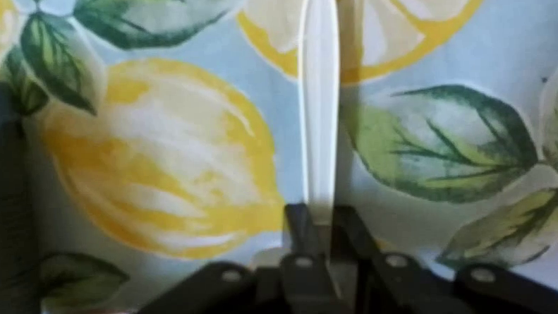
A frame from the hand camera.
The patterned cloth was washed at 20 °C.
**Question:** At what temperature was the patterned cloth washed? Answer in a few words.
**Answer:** At 20 °C

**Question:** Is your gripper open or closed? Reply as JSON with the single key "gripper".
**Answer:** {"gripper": "closed"}

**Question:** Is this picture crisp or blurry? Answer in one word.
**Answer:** Blurry

**Question:** What distance separates point x=96, y=189 from the camera?
**Answer:** Estimated at 6.8 inches.

**Question:** Between the spot at x=319, y=90 and point x=417, y=8, how far is it?
**Answer:** I'd say 1.4 inches.

**Question:** Looking at this photo, what's the depth of the spot at x=319, y=90?
**Answer:** About 6.3 inches from the camera.

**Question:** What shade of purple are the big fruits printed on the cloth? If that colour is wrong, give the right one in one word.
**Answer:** Yellow

**Question:** Distance of point x=83, y=282 from the lens?
**Answer:** Point x=83, y=282 sits about 7.1 inches away.

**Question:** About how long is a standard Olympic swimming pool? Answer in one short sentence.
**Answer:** An Olympic swimming pool is 50 metres long.

